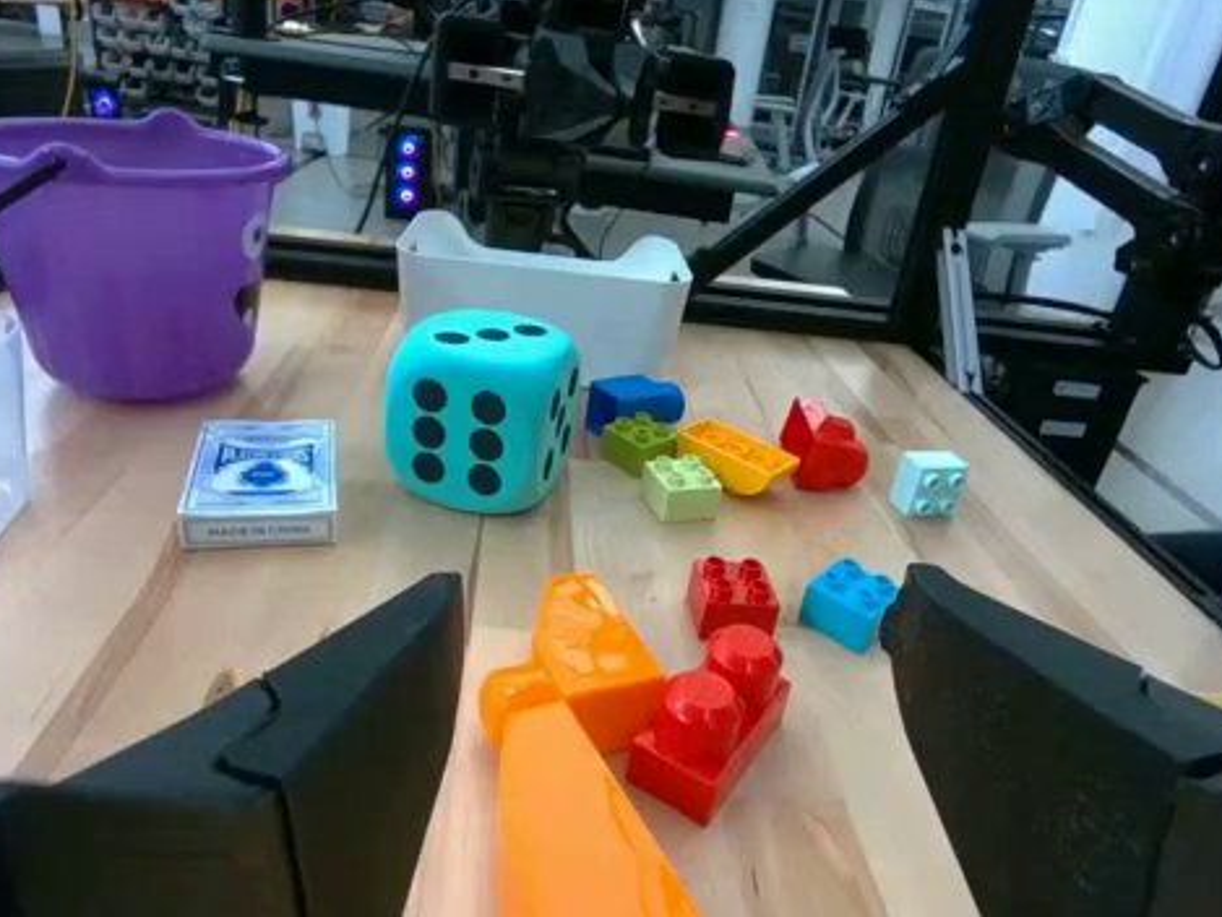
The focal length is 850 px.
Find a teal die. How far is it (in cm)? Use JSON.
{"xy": [480, 381], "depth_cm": 38.5}
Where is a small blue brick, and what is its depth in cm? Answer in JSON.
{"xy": [850, 592], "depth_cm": 36.5}
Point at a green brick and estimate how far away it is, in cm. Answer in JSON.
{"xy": [678, 483], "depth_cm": 43.1}
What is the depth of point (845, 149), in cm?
72.7
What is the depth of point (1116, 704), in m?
0.069
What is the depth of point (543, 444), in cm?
40.4
